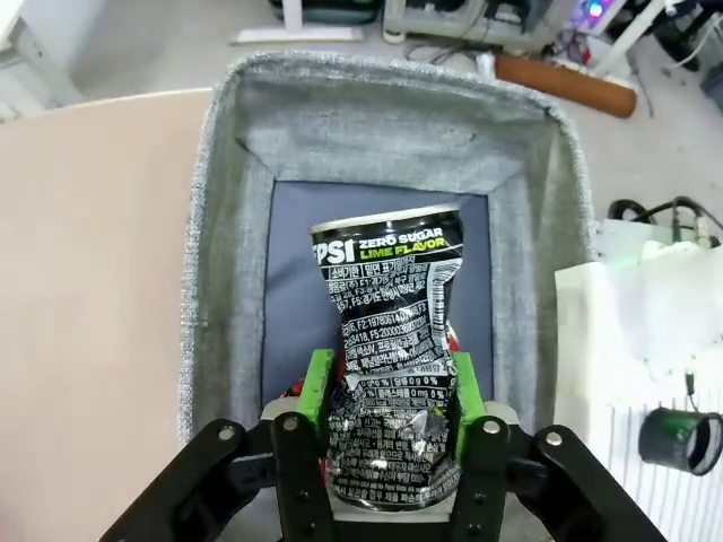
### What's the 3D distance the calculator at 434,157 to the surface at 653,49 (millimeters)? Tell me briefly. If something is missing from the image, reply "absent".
absent

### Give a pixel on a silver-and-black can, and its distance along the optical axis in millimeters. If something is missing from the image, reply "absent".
390,326, 128 millimetres

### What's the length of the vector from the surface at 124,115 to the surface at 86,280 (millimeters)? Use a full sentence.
In the real scene, the surface at 124,115 and the surface at 86,280 are separated by 147 millimetres, point to point.

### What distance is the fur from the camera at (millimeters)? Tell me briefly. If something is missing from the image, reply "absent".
absent

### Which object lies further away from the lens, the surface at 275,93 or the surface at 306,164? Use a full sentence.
Between the surface at 306,164 and the surface at 275,93, the one that lies farther from the camera is the surface at 306,164.

